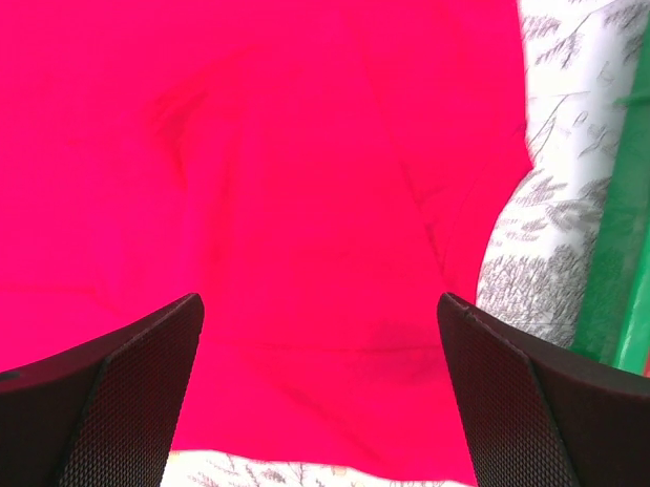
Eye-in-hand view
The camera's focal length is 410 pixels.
Question: How far away does the point at (245, 297) sit from the point where this was shot in m? Number only.
Answer: 0.242

Question: Report the depth value at the point at (605, 150). Use m. Number only.
Answer: 0.204

Question: distance camera the point at (247, 280)
Use m. Number only.
Answer: 0.240

Question: Need to know the nearer one: the point at (40, 316) or the point at (590, 426).
Answer: point at (590, 426)

Question: For the log: distance between the point at (545, 228) and the point at (245, 297) in m? Number only.
Answer: 0.169

Question: How far do you reckon the point at (605, 150) is from the point at (612, 14) in m? Number only.
Answer: 0.062

Question: How distant is the point at (247, 280) from the point at (40, 316) in m? Number only.
Answer: 0.142

